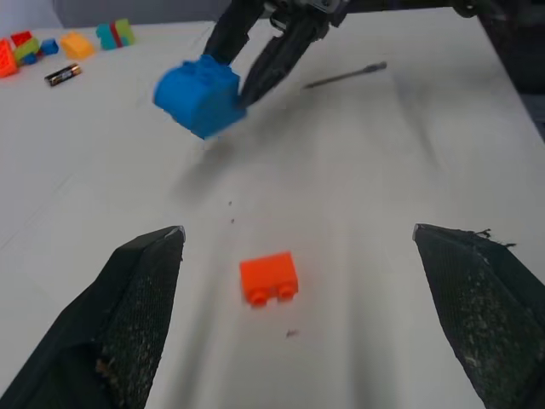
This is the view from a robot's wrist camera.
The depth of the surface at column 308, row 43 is 23.1cm.
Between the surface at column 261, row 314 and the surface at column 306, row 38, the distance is 18.2cm.
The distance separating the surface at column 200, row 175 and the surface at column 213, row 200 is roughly 3.3cm.
